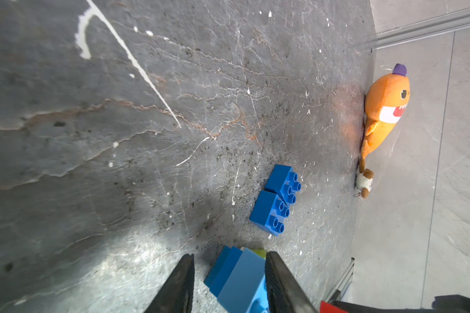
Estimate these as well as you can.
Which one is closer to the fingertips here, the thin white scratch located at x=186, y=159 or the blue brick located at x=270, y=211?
The thin white scratch

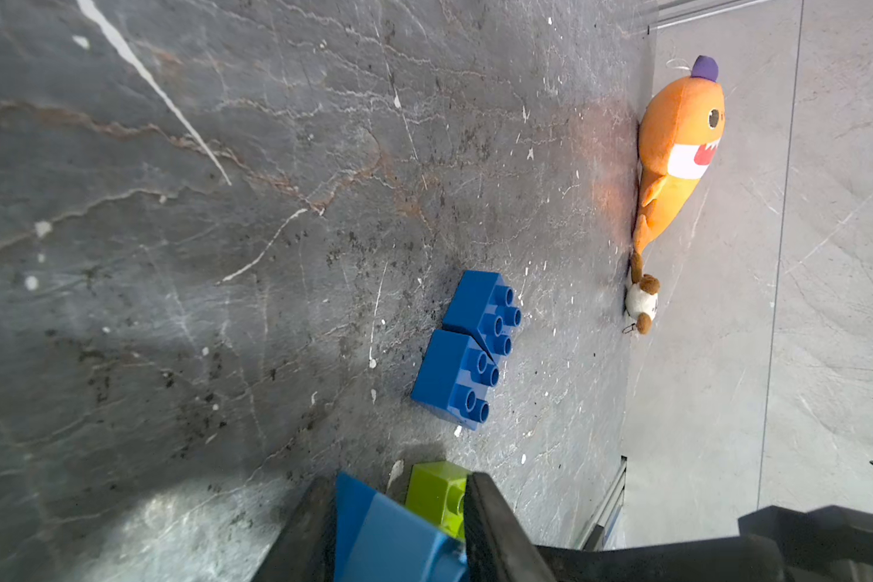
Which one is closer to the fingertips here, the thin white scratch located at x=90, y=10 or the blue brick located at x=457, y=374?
The blue brick

